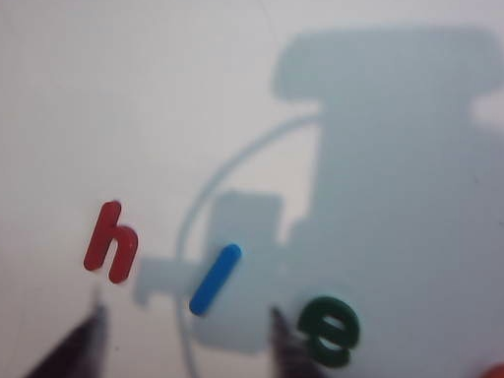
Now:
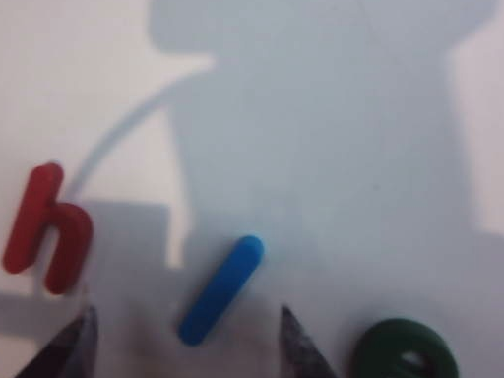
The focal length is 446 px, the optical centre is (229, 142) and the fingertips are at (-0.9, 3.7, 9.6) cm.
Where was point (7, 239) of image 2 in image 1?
[87, 249]
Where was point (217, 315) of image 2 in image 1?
[212, 297]
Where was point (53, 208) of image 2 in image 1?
[115, 228]
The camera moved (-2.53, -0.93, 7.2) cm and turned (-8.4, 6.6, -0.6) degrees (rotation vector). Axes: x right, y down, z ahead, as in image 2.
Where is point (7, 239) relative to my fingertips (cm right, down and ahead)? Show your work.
In image 1: (87, 249)
Lens distortion: small
Without the rotation = (87, 249) rotated by (8.4, -6.6, 0.6) degrees = (31, 183)
Shift in y = 183 − 239 = -56 px
Pixels from centre = 183 − 142 = 41 px
Depth = (focal length × move down − pixels from centre × move ahead) ÷ shift = (446 × (-0.93) − 41 × 7.2) ÷ (-56) = (-414.78 − 295.2) ÷ (-56) = -709.98 ÷ (-56) = 12.7 cm
Right of the camera = (x − centre x) × depth ÷ focal length = (7 − 229) × 12.7 ÷ 446 = -6.3 cm
Down from the camera = (y − centre y) × depth ÷ focal length = (239 − 142) × 12.7 ÷ 446 = 2.8 cm
From the fingertips = (right, down, depth) − fingertips = (-6.3, 2.8, 12.7) − (-0.9, 3.7, 9.6) = (-5.4, -0.9, 3.1) cm
Is that point where the fingertips would close? no
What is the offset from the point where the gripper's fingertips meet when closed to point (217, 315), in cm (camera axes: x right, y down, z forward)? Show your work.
In image 1: (212, 297)
Lens distortion: small
Without the rotation = (212, 297) rotated by (8.4, -6.6, 0.6) degrees = (160, 228)
Shift in y = 228 − 315 = -87 px
Pixels from centre = 228 − 142 = 86 px
Depth = (focal length × move down − pixels from centre × move ahead) ÷ shift = (446 × (-0.93) − 86 × 7.2) ÷ (-87) = (-414.78 − 619.2) ÷ (-87) = -1033.98 ÷ (-87) = 11.9 cm
Right of the camera = (x − centre x) × depth ÷ focal length = (217 − 229) × 11.9 ÷ 446 = -0.3 cm
Down from the camera = (y − centre y) × depth ÷ focal length = (315 − 142) × 11.9 ÷ 446 = 4.6 cm
From the fingertips = (right, down, depth) − fingertips = (-0.3, 4.6, 11.9) − (-0.9, 3.7, 9.6) = (0.6, 0.9, 2.3) cm
Is that point where the fingertips would close? no
